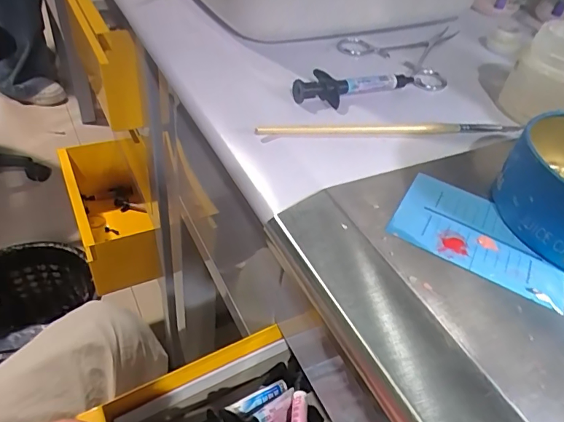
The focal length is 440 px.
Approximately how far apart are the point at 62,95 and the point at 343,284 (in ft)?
5.529

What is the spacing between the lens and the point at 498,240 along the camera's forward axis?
21.4 cm

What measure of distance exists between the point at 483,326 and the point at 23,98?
5.985ft

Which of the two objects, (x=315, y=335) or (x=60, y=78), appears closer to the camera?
(x=315, y=335)

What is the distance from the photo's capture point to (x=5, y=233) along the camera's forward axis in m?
1.373

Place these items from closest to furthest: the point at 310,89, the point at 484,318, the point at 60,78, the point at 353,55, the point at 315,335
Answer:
1. the point at 484,318
2. the point at 310,89
3. the point at 315,335
4. the point at 353,55
5. the point at 60,78

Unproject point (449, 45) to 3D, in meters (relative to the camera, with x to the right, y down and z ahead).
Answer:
(0.157, -0.155, 0.408)

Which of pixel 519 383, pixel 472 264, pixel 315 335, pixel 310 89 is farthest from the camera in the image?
pixel 315 335

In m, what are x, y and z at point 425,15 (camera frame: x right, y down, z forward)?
(0.134, -0.183, 0.408)

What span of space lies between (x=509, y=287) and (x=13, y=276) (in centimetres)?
96.4

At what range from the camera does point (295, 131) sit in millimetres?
261

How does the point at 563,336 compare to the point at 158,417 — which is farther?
the point at 158,417

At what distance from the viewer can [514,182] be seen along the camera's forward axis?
21.8 centimetres

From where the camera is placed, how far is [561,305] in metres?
0.190

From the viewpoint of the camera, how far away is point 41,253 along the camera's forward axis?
0.887 m

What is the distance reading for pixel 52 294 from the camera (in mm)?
964

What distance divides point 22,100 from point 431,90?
1699 millimetres

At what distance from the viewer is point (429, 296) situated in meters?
0.183

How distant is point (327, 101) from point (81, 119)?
162.4 cm

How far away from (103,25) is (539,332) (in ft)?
1.617

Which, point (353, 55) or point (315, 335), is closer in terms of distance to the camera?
point (315, 335)

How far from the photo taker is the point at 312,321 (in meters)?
0.322

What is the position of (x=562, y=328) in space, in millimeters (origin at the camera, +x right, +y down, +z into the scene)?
(117, 49, 181)
